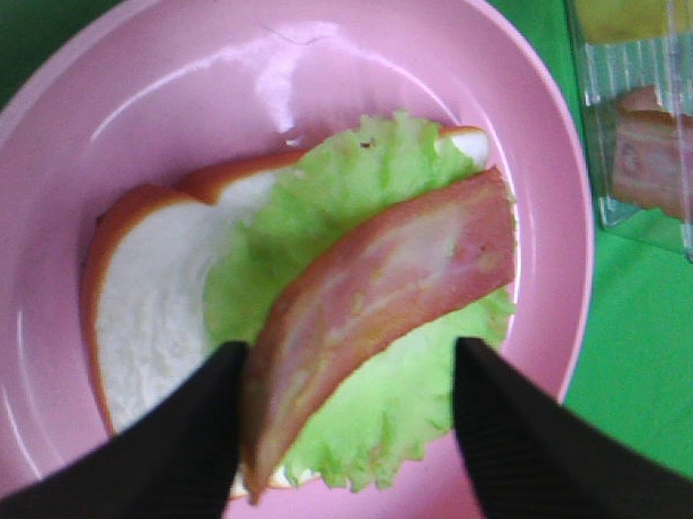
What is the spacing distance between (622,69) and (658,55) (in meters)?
0.017

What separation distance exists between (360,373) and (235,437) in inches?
2.86

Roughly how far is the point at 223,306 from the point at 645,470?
105 millimetres

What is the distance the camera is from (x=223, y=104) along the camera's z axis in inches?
6.22

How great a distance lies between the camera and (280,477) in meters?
0.172

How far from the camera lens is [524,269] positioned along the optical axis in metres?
0.226

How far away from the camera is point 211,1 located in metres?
0.137

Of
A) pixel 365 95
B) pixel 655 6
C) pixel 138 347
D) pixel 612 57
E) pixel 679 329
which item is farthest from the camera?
pixel 679 329

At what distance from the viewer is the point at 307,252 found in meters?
0.157

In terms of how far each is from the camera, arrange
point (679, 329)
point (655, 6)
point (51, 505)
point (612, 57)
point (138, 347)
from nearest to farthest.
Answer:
point (51, 505) → point (138, 347) → point (655, 6) → point (612, 57) → point (679, 329)

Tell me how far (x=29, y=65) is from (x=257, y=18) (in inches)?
2.29

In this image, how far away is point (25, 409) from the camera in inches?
5.65

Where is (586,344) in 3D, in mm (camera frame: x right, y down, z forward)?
(117, 41, 277)

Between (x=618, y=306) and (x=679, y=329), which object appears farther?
(x=679, y=329)

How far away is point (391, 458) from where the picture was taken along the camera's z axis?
19.2 cm

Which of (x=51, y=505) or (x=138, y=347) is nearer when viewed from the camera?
(x=51, y=505)

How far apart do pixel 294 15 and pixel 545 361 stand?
161mm

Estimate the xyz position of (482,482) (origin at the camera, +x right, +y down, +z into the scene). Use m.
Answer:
(0.024, 0.040, 0.104)

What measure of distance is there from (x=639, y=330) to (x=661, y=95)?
0.133 meters

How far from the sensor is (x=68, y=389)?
0.152 metres

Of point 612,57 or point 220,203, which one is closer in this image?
point 220,203

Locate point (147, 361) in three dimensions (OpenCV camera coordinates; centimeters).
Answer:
(-5.1, 2.6, 14.6)

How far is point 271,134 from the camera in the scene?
0.169m
